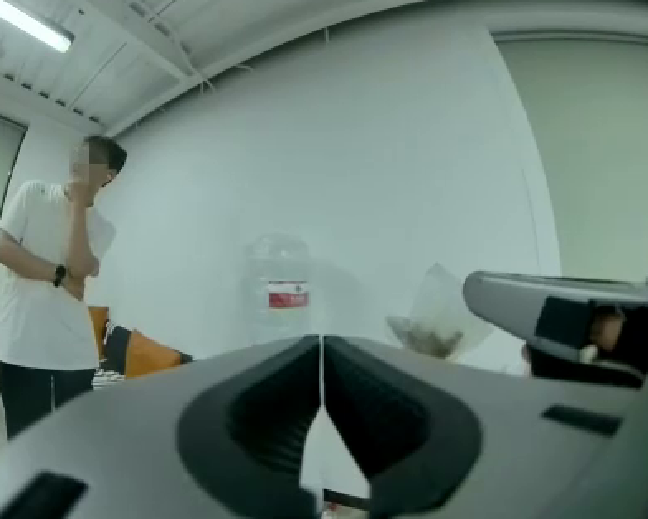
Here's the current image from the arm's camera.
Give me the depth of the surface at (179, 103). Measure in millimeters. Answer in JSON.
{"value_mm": 1846}
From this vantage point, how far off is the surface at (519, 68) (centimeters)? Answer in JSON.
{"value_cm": 88.9}
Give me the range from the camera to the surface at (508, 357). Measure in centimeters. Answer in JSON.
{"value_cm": 80.8}
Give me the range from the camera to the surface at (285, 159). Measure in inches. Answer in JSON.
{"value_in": 51.0}
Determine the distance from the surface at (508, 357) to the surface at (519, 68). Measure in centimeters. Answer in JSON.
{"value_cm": 144.1}
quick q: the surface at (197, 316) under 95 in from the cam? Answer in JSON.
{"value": true}
